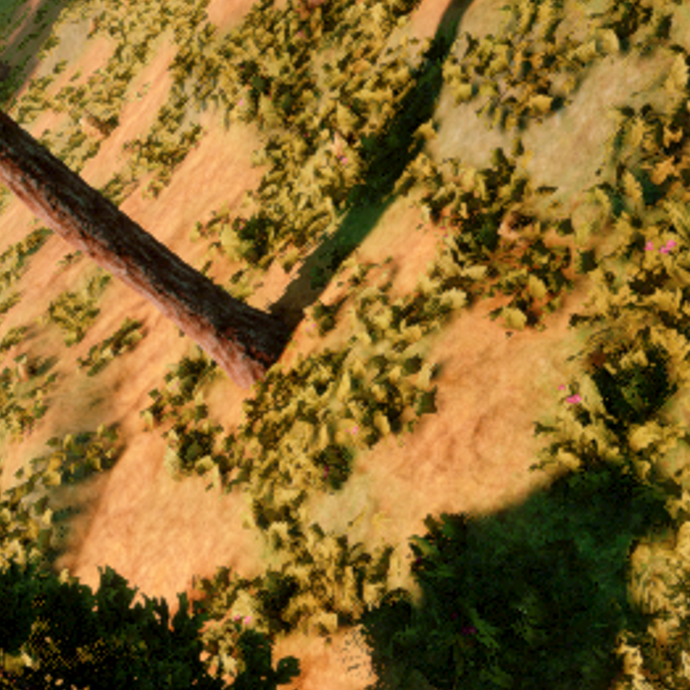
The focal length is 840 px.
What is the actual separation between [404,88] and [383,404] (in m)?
4.16

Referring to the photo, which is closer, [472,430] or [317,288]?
[472,430]

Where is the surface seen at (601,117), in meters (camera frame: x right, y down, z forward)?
(2.09, -1.90, 7.04)

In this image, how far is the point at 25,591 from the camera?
464 centimetres

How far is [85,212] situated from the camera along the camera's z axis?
812cm

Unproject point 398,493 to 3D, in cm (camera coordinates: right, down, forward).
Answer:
(40, 117, 698)

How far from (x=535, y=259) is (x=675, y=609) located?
3004 millimetres

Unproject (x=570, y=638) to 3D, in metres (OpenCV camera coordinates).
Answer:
(1.37, 1.80, 5.62)

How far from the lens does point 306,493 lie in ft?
25.5

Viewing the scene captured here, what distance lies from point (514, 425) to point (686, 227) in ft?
6.11

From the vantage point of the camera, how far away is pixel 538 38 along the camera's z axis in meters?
7.65

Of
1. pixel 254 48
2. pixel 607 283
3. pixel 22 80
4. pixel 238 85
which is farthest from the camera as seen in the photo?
pixel 22 80

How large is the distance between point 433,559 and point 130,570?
4.38 metres

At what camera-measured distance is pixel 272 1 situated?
14245mm

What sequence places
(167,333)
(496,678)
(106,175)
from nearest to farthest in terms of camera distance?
(496,678) < (167,333) < (106,175)

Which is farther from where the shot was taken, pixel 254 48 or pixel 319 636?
pixel 254 48

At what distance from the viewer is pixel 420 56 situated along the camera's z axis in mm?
9611

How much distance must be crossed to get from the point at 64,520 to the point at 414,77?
269 inches

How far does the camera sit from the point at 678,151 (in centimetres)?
638

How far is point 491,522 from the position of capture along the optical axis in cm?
633

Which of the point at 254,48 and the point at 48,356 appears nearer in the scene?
the point at 48,356

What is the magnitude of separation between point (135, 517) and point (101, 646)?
503 cm

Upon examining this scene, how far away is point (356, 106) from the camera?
10336mm
